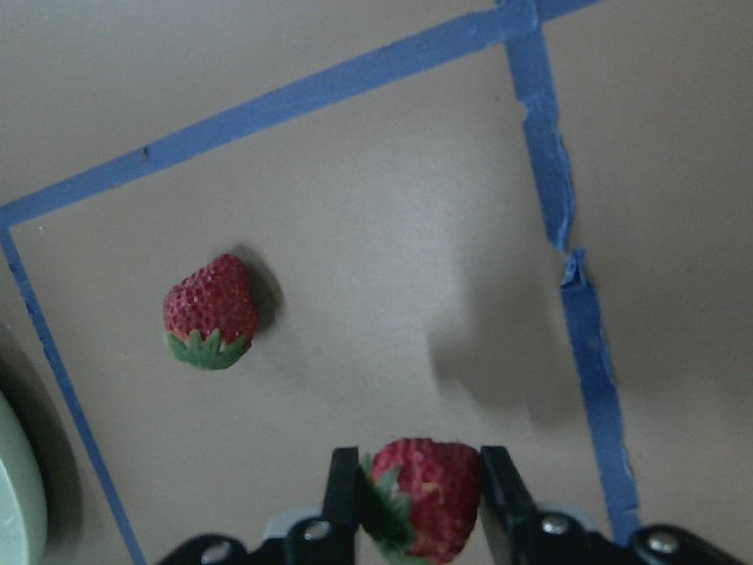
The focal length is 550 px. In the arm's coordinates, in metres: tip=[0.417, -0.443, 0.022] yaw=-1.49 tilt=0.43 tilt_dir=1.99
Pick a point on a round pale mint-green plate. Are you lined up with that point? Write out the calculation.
Round pale mint-green plate: at (21, 491)
Going straight down, the gripper lands at: (419, 481)
Gap right in the image ~ -0.203 m
Gap up in the image ~ -0.060 m
Image right, in the arm's axes = (cos(yaw), sin(yaw)) = (cos(-1.49), sin(-1.49)) = (0.081, -0.997)
Image up, in the arm's axes = (-sin(yaw), cos(yaw)) = (0.997, 0.081)
Move = gap right * image right + gap up * image up = -0.203 * (0.081, -0.997) + (-0.060) * (0.997, 0.081) = (-0.076, 0.198) m
New position = tip + move = (0.417, -0.443) + (-0.076, 0.198) = (0.341, -0.245) m
Length of the move = sqrt((-0.076)**2 + 0.198**2) = 0.212 m
Lined up (within 0.02 m)? 0.212 >= 0.02, so no
